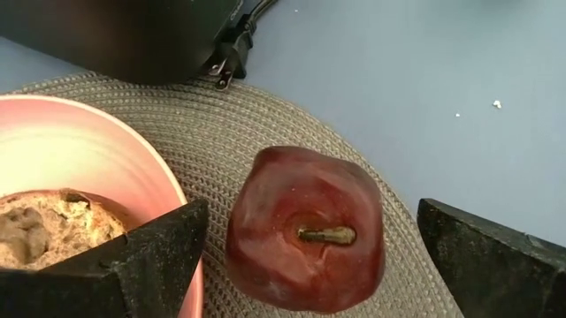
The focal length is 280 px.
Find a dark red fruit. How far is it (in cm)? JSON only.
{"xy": [304, 231], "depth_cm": 8.9}
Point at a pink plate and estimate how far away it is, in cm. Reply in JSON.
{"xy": [80, 159], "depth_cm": 16.0}
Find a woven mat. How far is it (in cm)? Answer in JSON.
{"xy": [221, 132], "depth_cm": 17.1}
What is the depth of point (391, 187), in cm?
16.4
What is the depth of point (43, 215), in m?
0.131
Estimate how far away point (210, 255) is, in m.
0.152
